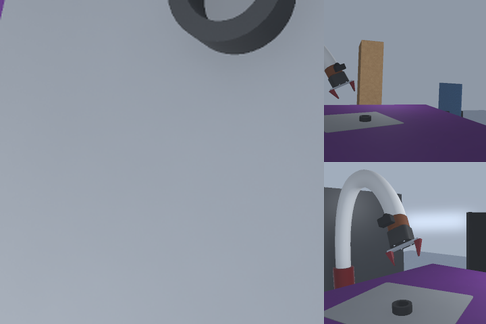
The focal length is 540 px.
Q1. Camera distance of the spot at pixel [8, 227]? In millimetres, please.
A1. 262 millimeters

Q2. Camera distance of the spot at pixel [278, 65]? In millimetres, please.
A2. 207 millimeters

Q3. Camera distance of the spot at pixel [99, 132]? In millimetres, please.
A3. 244 millimeters

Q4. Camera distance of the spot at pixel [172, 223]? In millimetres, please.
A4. 224 millimeters

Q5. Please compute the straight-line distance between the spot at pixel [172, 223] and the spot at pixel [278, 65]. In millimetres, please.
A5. 76 millimeters

